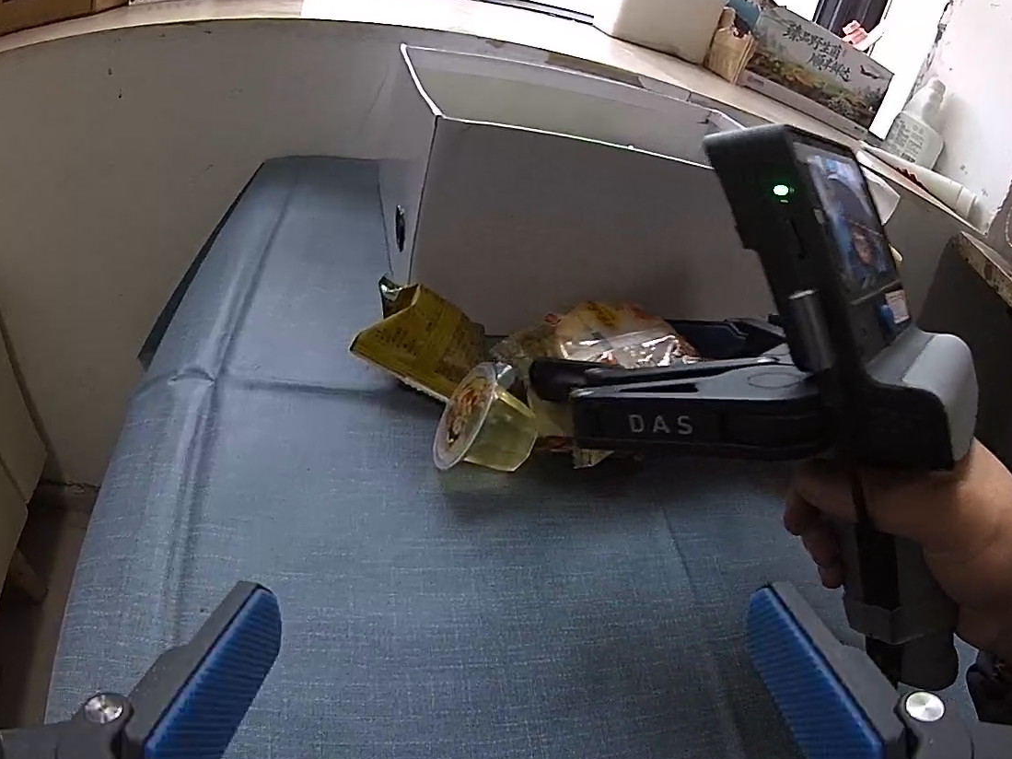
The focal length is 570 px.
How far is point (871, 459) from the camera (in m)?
0.14
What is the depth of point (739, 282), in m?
0.33
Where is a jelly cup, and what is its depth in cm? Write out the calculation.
Pixel: (482, 419)
Endpoints: (485, 468), (487, 362)
Apparent size = sqrt((487 - 485)**2 + (468 - 362)**2) = 106 px
Actual size ~ 4.3 cm
Distance = focal length * actual size / apparent size = 570 * 4.3 / 106 = 23.1 cm
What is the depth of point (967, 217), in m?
0.60
